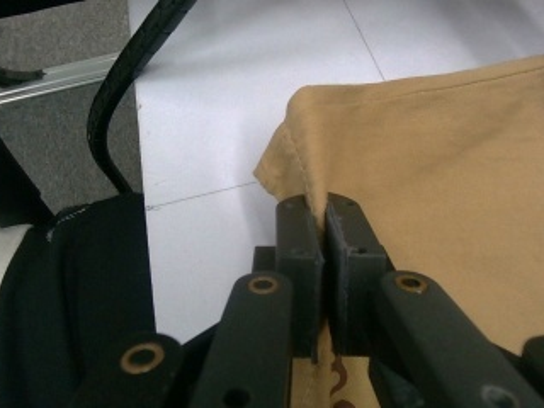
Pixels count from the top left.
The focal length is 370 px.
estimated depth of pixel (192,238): 13.4 cm
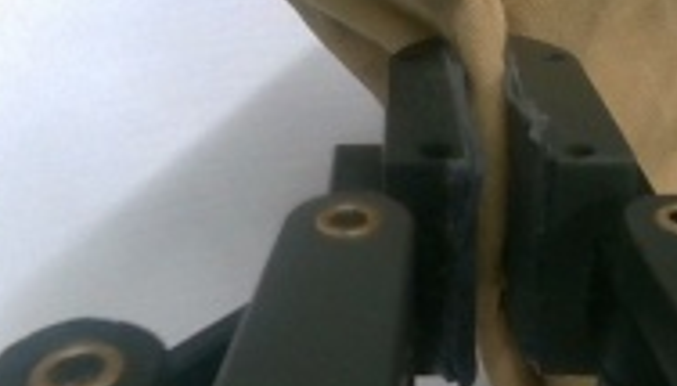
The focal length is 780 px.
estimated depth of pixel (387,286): 6.9 cm
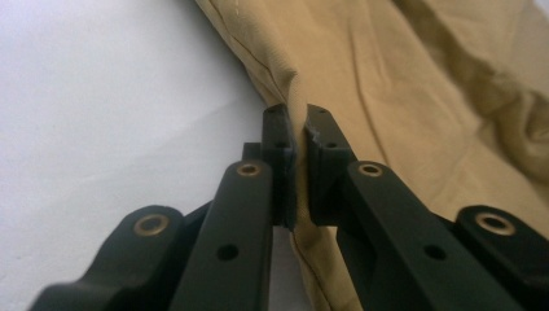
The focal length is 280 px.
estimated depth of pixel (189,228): 6.8 cm
